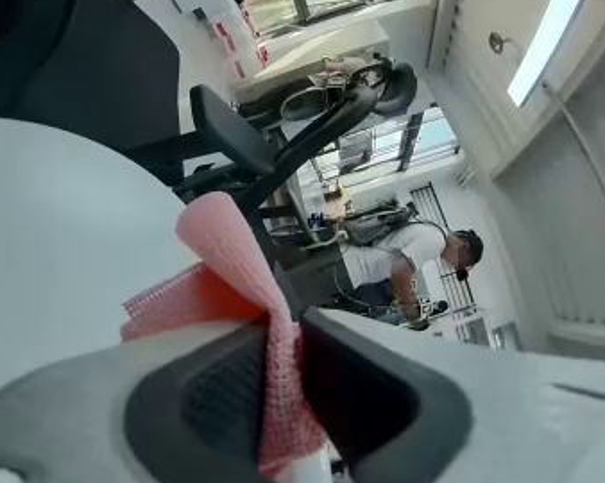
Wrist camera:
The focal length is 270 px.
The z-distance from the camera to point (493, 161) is 2.76 m.
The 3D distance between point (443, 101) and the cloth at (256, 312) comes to 4.02 m.
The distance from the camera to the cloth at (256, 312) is 0.11 m.
